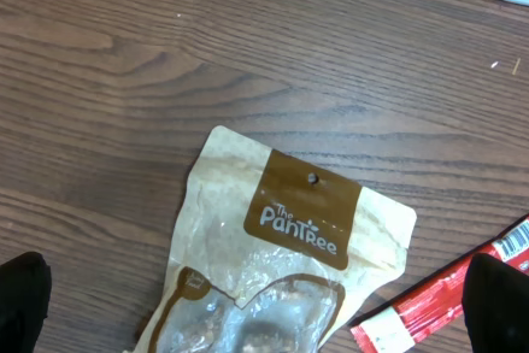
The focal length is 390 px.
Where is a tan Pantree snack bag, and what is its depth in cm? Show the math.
Pixel: (292, 237)
Edge pixels: (172, 237), (365, 298)
Span in pixels = √((365 - 172)² + (298 - 237)²) = 202 px
Real span ≈ 13.6 cm
Distance from the camera = focal length · real span / span in pixels = 390 · 13.6 / 202 = 26.3 cm
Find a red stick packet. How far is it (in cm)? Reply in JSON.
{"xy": [421, 311], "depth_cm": 26.6}
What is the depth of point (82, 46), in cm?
28.3
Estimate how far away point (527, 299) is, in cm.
7.0
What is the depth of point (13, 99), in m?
0.278
